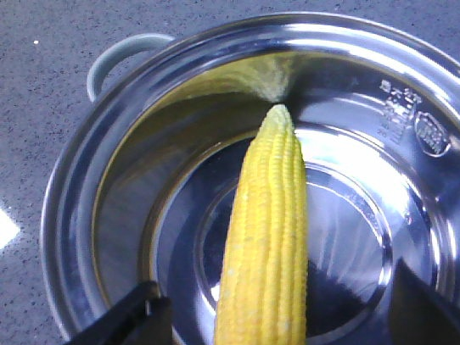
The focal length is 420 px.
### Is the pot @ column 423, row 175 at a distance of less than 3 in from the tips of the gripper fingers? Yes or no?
no

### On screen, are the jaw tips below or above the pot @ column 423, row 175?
below

